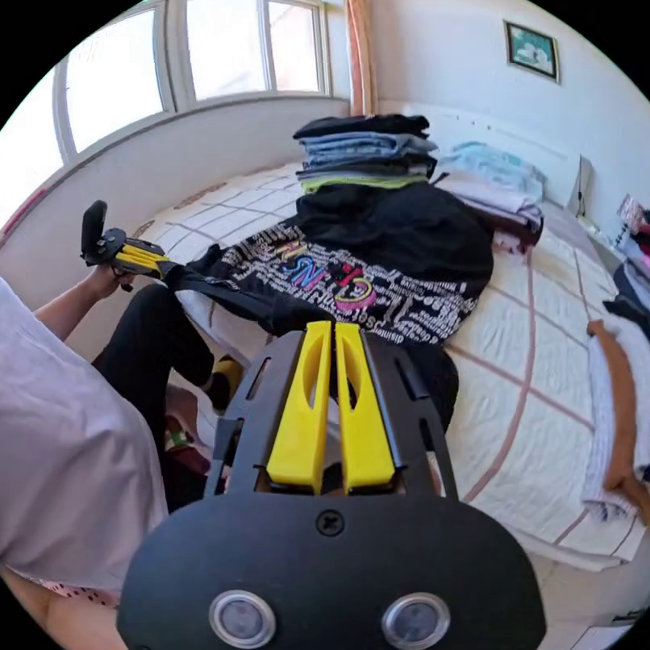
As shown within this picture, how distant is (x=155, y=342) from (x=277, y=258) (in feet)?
1.162

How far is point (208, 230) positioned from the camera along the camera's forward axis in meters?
0.612

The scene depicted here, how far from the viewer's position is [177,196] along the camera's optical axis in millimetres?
988

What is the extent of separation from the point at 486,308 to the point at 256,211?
676mm

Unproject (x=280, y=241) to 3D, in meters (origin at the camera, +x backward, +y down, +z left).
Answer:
(-0.465, -0.179, 0.095)

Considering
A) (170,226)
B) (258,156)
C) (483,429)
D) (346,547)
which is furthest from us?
(258,156)

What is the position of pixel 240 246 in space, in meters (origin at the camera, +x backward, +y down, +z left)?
(-0.447, -0.167, 0.176)

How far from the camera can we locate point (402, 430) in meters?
0.065

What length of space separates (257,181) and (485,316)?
3.662ft

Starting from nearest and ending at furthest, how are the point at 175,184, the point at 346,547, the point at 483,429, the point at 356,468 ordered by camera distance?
the point at 346,547 → the point at 356,468 → the point at 483,429 → the point at 175,184

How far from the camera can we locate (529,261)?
41.6 centimetres

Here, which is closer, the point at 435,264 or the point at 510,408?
the point at 510,408

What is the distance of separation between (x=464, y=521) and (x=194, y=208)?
45.22 inches

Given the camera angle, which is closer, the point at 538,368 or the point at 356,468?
the point at 356,468

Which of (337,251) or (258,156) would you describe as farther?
(258,156)

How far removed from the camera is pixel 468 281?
13.01 inches

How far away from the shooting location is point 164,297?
1.688ft

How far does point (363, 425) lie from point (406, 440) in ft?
0.048

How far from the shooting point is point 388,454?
5.9cm

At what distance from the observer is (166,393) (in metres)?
0.502

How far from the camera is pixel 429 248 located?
1.224 ft

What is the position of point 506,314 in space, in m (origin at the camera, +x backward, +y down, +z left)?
(-0.302, -0.027, -0.298)

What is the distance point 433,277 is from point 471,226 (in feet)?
0.676
